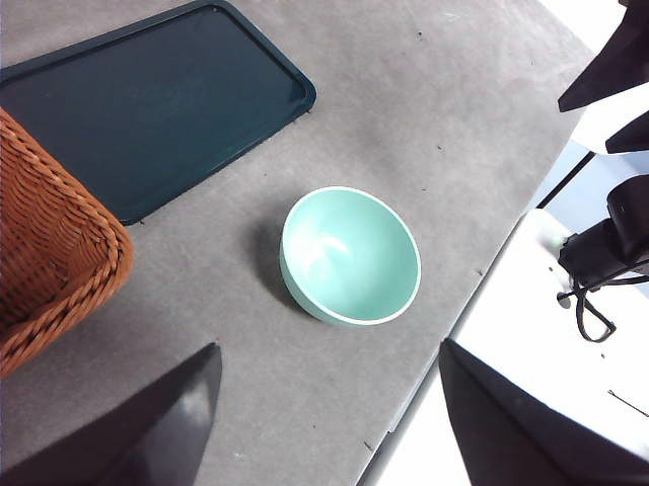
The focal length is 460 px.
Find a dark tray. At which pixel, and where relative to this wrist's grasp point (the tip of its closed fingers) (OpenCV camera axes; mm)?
(143, 100), offset (-168, -156, 286)

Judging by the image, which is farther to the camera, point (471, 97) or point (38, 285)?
point (471, 97)

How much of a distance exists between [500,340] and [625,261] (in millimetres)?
152

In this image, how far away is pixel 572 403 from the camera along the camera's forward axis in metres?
0.45

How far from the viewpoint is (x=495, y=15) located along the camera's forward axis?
2.448 ft

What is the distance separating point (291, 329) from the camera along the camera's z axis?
0.38 metres

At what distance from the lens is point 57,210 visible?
0.30 m

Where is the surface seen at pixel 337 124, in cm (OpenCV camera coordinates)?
(0.5, -13.0, 49.9)

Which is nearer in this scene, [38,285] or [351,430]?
[38,285]

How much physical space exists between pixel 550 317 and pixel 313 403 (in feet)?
0.94

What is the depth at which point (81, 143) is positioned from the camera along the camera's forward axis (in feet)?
1.21

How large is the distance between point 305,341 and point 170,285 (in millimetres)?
115

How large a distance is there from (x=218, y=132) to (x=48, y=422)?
26.7cm

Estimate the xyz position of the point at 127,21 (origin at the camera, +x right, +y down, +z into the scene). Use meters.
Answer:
(-0.196, -0.213, 0.444)

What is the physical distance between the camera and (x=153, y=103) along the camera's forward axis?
0.41m

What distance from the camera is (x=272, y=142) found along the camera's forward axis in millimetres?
452

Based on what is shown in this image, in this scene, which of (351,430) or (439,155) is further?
(439,155)

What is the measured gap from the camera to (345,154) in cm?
48.4
